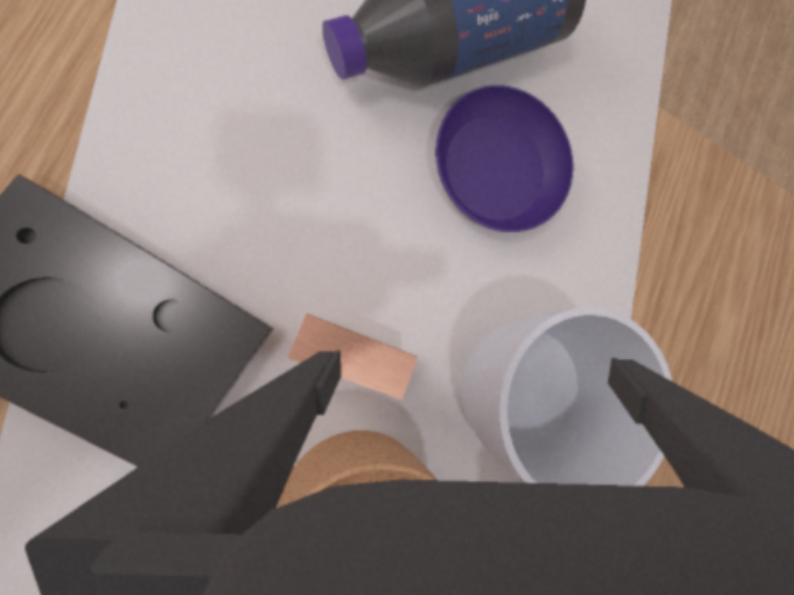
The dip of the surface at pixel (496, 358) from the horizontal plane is 88°.
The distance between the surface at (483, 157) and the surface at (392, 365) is 6 inches.
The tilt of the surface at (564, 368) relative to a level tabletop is 1°.
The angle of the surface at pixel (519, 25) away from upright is 35°.
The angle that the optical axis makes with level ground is 79°.
